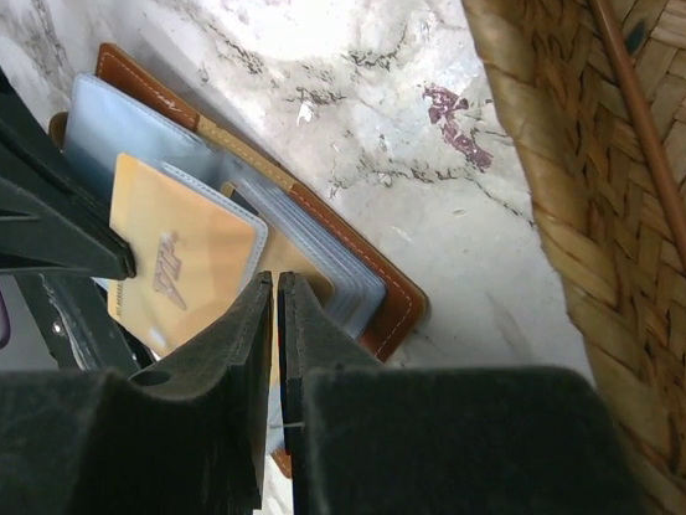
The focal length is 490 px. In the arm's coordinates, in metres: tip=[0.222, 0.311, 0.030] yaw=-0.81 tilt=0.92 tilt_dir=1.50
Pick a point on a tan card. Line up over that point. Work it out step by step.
Tan card: pixel (191, 247)
Going straight down, the gripper lands at: (280, 284)
Error right in the picture ≈ -0.033 m
Error up in the picture ≈ 0.008 m
Picture right, in the arm's axes = (cos(yaw), sin(yaw)) = (cos(-0.81), sin(-0.81)) = (0.689, -0.724)
Picture up, in the arm's axes = (-sin(yaw), cos(yaw)) = (0.724, 0.689)
Move = error right × picture right + error up × picture up = -0.033 × (0.689, -0.724) + 0.008 × (0.724, 0.689) = (-0.017, 0.029) m
Target = tip + move = (0.222, 0.311) + (-0.017, 0.029) = (0.205, 0.340) m
Distance to move = √((-0.017)² + 0.029²) = 0.034 m
Lined up already (within 0.02 m)? 0.034 ≥ 0.02, so no
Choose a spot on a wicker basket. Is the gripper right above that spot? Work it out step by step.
Wicker basket: pixel (608, 197)
Going straight down, the gripper lands at: (280, 284)
Error right in the picture ≈ 0.083 m
Error up in the picture ≈ 0.037 m
Picture right, in the arm's axes = (cos(yaw), sin(yaw)) = (cos(-0.81), sin(-0.81)) = (0.689, -0.724)
Picture up, in the arm's axes = (-sin(yaw), cos(yaw)) = (0.724, 0.689)
Move = error right × picture right + error up × picture up = 0.083 × (0.689, -0.724) + 0.037 × (0.724, 0.689) = (0.084, -0.035) m
Target = tip + move = (0.222, 0.311) + (0.084, -0.035) = (0.306, 0.276) m
Distance to move = √(0.084² + (-0.035)²) = 0.091 m
Lined up (within 0.02 m)? 0.091 ≥ 0.02, so no
